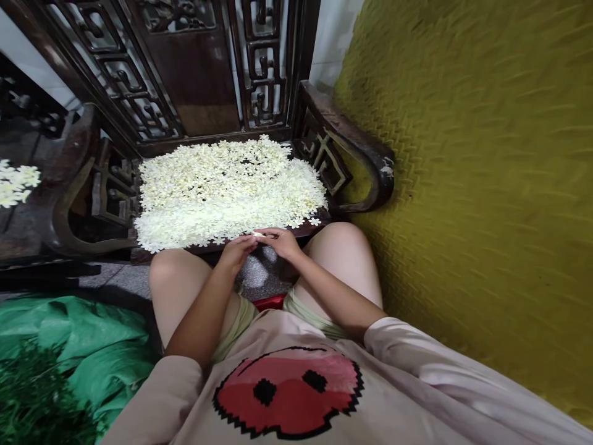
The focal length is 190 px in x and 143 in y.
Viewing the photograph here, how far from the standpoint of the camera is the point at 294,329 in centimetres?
35.6

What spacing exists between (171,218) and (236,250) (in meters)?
0.215

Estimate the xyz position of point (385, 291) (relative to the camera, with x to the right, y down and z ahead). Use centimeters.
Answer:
(20.8, 21.9, 51.5)

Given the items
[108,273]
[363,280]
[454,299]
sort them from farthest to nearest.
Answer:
[108,273] → [363,280] → [454,299]

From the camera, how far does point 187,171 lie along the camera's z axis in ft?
1.871

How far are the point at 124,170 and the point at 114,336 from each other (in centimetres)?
56.3

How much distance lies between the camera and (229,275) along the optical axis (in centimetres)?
36.6

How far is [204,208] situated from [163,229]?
0.130m

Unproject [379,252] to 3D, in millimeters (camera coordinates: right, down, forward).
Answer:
(193, 95, 511)

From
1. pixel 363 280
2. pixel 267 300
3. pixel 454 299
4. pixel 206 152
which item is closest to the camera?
pixel 454 299

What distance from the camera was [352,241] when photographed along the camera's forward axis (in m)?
0.453

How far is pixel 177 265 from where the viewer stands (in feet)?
1.185

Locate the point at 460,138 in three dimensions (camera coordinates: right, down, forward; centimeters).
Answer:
(20.1, -13.9, 28.6)

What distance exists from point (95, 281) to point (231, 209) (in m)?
0.807

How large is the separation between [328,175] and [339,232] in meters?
0.238

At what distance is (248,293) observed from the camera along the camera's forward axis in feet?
2.553

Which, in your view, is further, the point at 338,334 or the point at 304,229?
the point at 304,229

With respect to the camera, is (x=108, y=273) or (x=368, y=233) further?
(x=108, y=273)

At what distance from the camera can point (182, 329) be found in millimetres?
278

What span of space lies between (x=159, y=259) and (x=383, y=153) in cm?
52.1

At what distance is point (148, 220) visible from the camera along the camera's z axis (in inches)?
17.46

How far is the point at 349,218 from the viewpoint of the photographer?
0.615 meters

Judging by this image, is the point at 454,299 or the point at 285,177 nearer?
the point at 454,299
